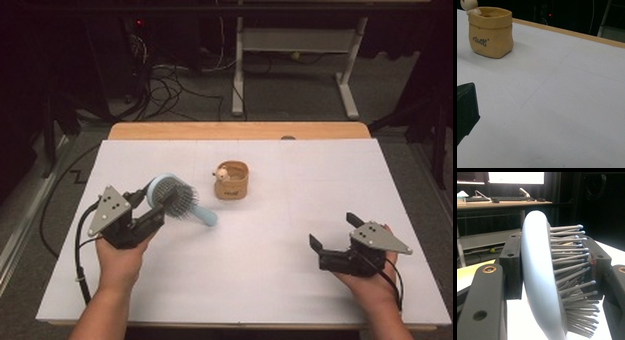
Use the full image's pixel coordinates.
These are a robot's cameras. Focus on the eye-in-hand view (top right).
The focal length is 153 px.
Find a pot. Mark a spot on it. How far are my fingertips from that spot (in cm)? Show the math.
Where the fingertips would meet: at (551, 92), depth ≈ 11.2 cm
Pot: at (490, 33), depth ≈ 26.0 cm
Forward = object depth − fingertip depth = 26.0 − 11.2 = 14.8 cm
Right of the fingertips ≈ -9.2 cm
Down from the fingertips ≈ -9.4 cm
Distance = √(forward² + right² + down²) = √(14.8² + (-9.2)² + (-9.4)²) = 19.8 cm
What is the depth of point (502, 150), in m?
0.152
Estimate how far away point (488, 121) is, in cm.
17.8
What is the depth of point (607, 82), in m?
0.251
